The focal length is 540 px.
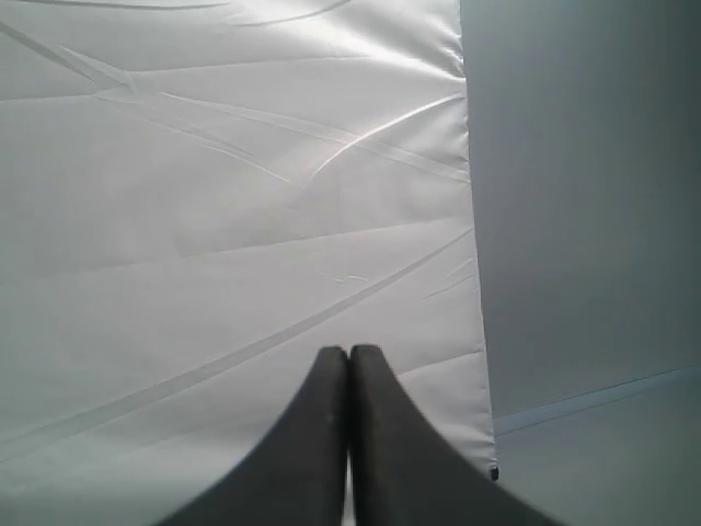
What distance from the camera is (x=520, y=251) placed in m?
1.029

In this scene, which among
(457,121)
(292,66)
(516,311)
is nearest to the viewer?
(292,66)

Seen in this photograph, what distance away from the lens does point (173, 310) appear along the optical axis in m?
0.812

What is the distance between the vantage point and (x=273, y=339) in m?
0.862

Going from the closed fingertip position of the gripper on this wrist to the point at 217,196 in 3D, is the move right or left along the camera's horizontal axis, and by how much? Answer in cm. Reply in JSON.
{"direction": "left", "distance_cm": 20.2}

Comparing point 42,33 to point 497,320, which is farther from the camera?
point 497,320

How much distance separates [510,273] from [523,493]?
458mm

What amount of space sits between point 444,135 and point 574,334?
0.488 m

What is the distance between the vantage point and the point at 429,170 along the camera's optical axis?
3.119 feet

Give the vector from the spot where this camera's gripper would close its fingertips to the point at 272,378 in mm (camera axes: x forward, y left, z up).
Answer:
(742, 122, -188)

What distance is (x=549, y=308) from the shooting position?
106.1 cm

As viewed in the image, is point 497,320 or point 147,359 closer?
point 147,359

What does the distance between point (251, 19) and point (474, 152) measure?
0.446m

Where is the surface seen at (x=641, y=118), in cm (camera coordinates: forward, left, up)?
(113.3, -60.8, 25.3)

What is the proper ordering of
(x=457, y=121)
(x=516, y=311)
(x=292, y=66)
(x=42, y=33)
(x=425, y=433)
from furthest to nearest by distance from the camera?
(x=516, y=311)
(x=457, y=121)
(x=292, y=66)
(x=42, y=33)
(x=425, y=433)

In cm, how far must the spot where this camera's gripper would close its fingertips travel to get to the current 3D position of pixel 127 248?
74.3

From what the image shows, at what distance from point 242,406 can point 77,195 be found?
1.299ft

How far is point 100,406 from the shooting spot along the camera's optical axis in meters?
0.777

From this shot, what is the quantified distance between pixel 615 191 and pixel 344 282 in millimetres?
610

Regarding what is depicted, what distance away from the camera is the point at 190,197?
2.687ft

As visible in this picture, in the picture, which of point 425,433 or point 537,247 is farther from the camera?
point 537,247

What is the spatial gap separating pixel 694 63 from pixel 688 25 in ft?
0.271

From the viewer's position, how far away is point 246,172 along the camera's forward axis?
33.36 inches

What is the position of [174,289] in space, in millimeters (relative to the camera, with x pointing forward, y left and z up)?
(813, 261, -74)

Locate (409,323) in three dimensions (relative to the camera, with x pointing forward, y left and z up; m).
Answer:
(0.942, -0.105, -0.146)

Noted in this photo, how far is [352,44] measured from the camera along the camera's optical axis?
0.900 meters

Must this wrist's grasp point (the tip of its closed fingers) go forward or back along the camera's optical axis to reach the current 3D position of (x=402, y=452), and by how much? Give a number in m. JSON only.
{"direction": "back", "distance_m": 0.045}
